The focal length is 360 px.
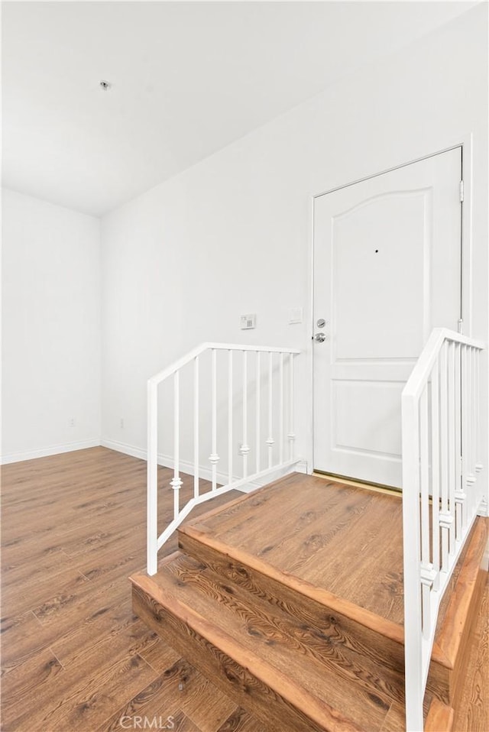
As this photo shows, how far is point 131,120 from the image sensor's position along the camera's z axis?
2590 millimetres

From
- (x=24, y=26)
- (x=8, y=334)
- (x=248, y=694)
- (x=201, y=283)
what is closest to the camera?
(x=248, y=694)

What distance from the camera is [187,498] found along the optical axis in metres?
2.60

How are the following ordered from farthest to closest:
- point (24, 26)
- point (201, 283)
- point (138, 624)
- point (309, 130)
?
point (201, 283)
point (309, 130)
point (24, 26)
point (138, 624)

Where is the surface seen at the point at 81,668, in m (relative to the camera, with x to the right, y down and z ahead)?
(-0.55, 1.02, 1.20)

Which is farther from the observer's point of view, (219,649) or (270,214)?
(270,214)

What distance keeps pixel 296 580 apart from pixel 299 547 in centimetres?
23

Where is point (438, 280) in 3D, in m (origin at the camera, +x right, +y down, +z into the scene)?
(1.02, -0.45, 1.87)

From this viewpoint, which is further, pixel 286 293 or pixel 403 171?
pixel 286 293

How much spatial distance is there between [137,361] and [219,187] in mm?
1918

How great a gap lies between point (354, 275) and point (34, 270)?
11.2ft

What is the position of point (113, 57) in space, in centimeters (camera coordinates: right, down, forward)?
(-75, -177, 204)

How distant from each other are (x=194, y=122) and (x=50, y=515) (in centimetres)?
294

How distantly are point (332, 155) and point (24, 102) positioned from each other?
83.2 inches

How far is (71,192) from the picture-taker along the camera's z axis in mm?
3729

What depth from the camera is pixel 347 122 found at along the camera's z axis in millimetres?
2199

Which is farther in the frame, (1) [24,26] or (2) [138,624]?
(1) [24,26]

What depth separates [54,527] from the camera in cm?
219

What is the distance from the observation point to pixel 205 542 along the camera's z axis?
1.52 meters

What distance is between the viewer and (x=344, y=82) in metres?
2.20

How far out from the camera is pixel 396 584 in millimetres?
1237

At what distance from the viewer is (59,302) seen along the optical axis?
13.3ft

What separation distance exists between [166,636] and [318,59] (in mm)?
2954
